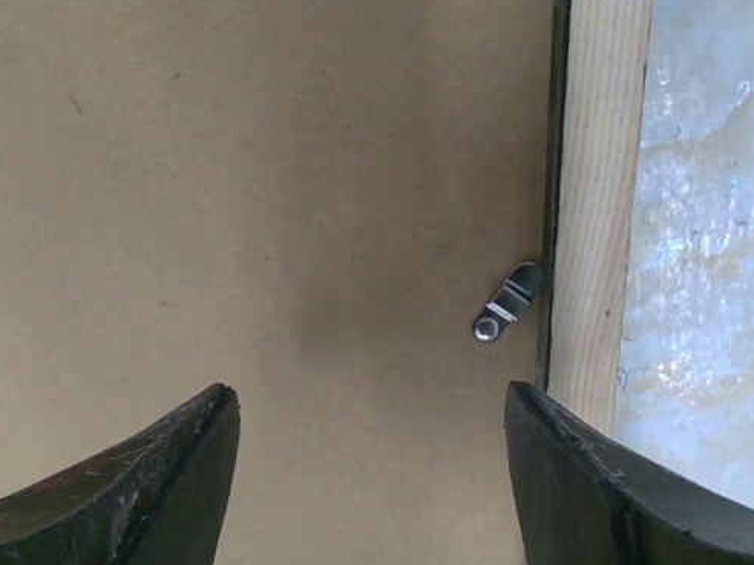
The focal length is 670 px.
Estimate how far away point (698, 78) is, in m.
0.144
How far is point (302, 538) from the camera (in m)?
0.194
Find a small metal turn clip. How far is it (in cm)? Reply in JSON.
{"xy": [503, 305], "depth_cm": 15.8}
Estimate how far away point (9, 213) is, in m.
0.170
